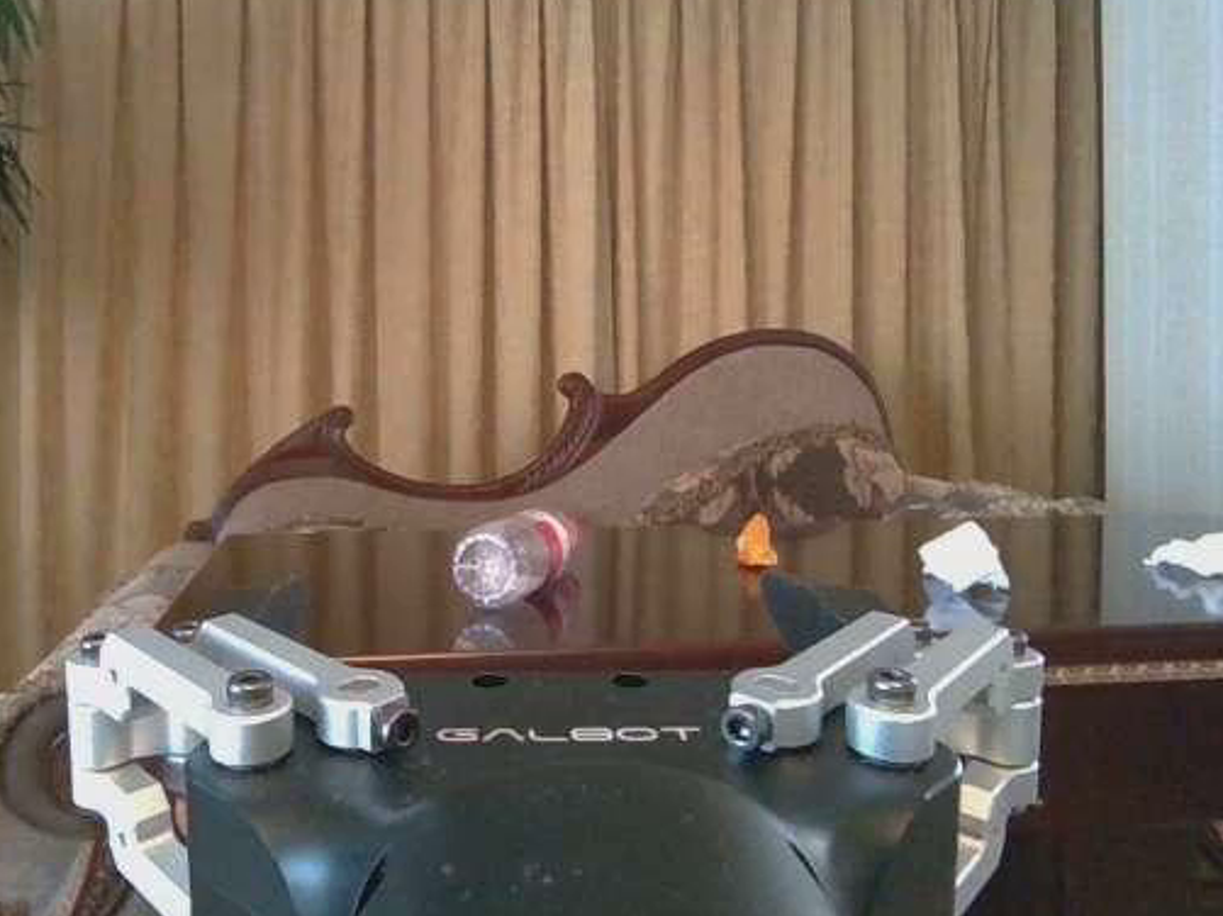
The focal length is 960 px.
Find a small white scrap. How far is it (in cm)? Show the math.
Pixel: (963, 556)
Edges: (933, 574), (997, 551)
Apparent span = √((997 − 933)² + (574 − 551)²) = 68 px
Physical span ≈ 5.3 cm
Depth = focal length × physical span / apparent span = 960 × 5.3 / 68 = 74.8 cm
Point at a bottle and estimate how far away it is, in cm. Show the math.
Pixel: (510, 556)
Edges: (502, 520), (529, 593)
Apparent span = √((529 − 502)² + (593 − 520)²) = 78 px
Physical span ≈ 6.1 cm
Depth = focal length × physical span / apparent span = 960 × 6.1 / 78 = 75.1 cm
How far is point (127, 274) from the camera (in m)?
2.655
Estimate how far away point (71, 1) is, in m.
2.628
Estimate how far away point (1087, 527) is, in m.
1.050
